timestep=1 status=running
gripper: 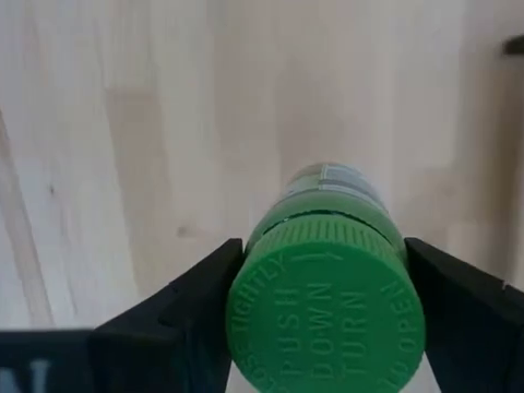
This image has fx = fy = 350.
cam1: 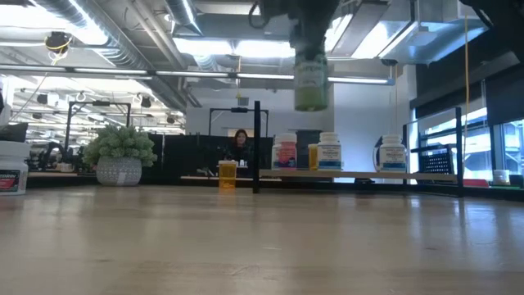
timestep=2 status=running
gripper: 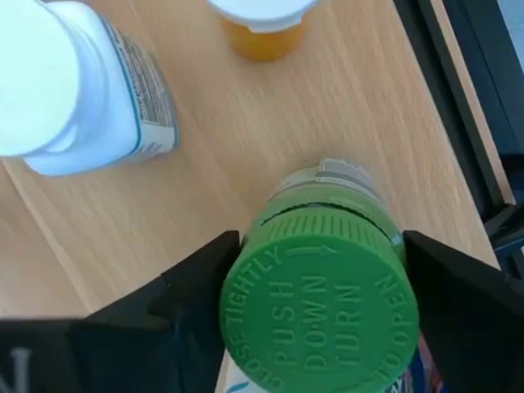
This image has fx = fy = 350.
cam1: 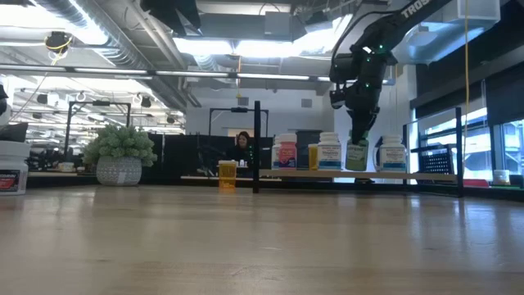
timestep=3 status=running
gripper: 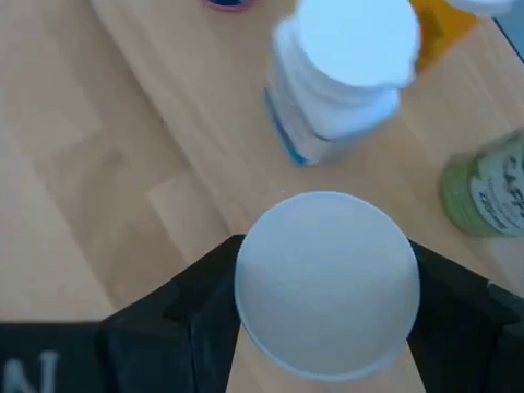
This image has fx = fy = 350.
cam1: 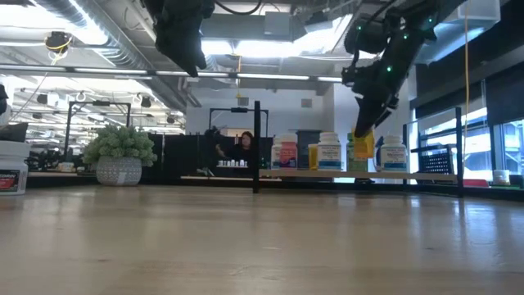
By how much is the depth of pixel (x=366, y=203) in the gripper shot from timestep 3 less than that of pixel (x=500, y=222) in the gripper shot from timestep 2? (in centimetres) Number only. 10.3
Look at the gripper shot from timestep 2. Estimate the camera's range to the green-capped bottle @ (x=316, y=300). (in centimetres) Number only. 7.5
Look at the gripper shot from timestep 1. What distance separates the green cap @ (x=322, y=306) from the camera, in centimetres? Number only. 7.4
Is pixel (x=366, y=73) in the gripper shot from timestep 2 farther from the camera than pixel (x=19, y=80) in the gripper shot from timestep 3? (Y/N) N
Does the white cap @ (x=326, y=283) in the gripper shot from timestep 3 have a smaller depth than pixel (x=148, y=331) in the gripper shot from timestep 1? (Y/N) N
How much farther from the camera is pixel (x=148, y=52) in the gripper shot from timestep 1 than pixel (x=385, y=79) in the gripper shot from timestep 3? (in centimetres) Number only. 17.5
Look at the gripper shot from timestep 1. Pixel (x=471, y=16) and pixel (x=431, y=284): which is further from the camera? pixel (x=471, y=16)
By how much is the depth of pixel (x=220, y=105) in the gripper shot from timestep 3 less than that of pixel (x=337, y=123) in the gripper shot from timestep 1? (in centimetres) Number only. 9.3
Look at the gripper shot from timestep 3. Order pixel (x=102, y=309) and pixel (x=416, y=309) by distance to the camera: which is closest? pixel (x=416, y=309)
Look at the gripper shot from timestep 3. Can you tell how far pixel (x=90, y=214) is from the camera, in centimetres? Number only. 21.8
